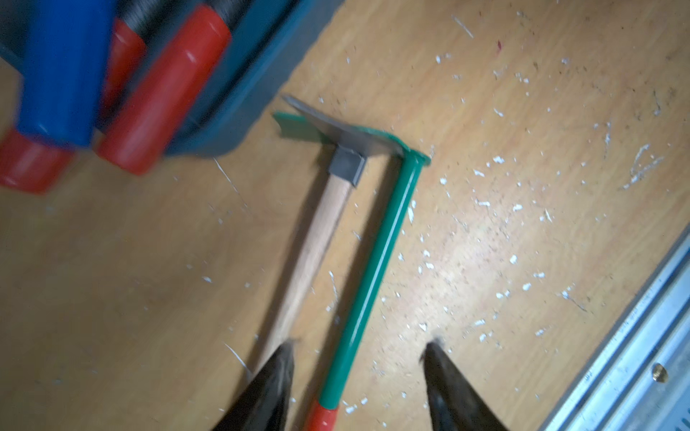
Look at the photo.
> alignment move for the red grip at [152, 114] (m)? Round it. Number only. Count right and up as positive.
(-0.12, 0.07)
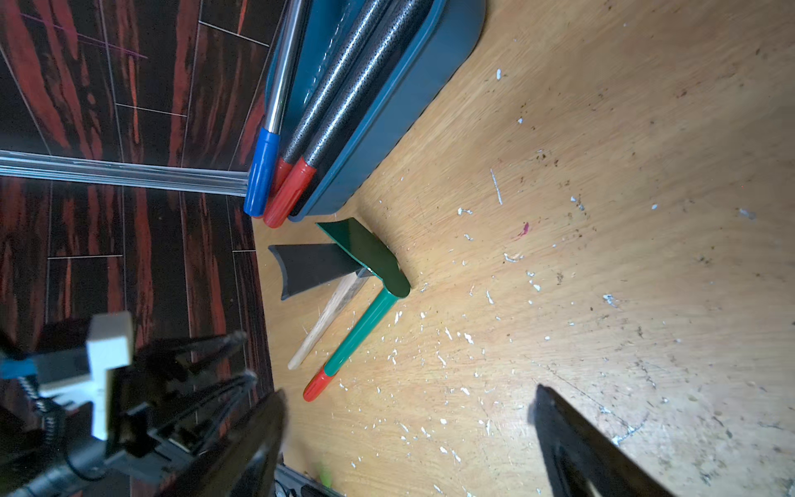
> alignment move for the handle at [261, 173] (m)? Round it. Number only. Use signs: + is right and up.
(-0.19, 0.01)
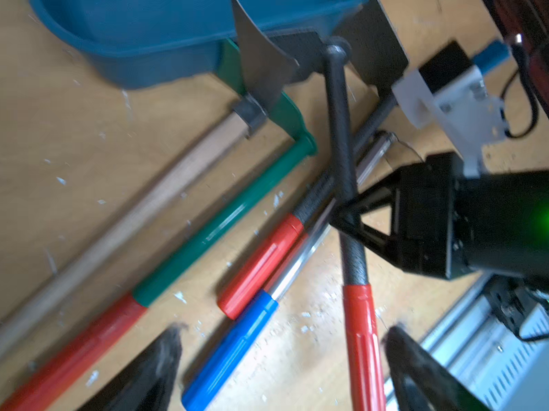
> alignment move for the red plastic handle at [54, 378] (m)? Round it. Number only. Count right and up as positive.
(-0.18, -0.11)
